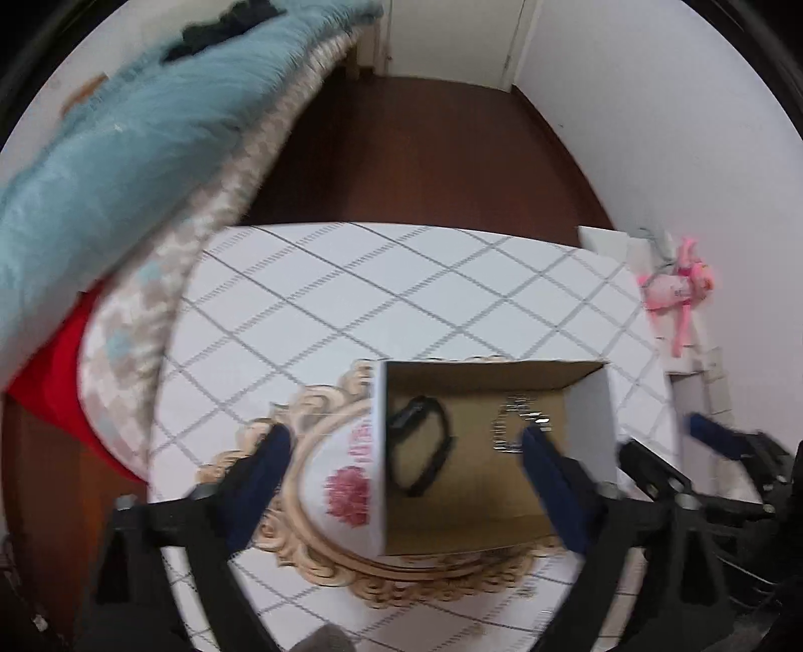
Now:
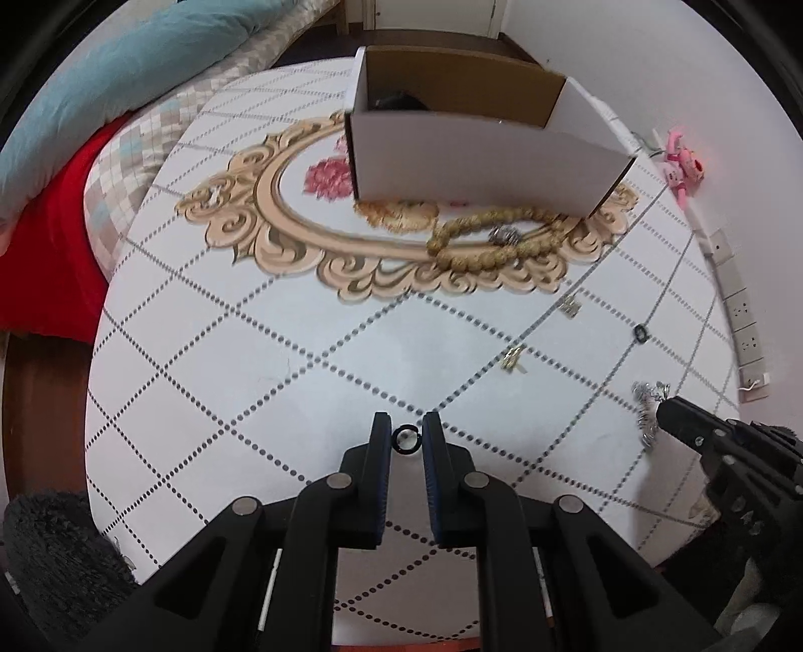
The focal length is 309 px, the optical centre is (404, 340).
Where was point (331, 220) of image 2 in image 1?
[355, 546]
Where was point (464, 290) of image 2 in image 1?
[454, 598]
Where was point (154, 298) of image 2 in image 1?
hidden
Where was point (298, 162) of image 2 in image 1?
[316, 464]
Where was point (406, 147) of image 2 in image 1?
[423, 545]
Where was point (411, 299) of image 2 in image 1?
[418, 606]
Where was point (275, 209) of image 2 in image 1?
[305, 525]
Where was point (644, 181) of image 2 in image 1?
[647, 415]
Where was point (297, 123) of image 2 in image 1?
[304, 394]
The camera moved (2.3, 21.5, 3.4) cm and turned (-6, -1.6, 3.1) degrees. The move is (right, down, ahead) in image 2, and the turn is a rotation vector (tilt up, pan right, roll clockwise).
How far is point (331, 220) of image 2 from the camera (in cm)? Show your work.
In image 1: (355, 546)
Lens distortion: too large to triangulate
Depth by eye ≈ 18.0 cm
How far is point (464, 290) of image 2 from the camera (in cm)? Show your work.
In image 1: (454, 598)
Lens distortion: too large to triangulate
Depth by eye ≈ 16.9 cm
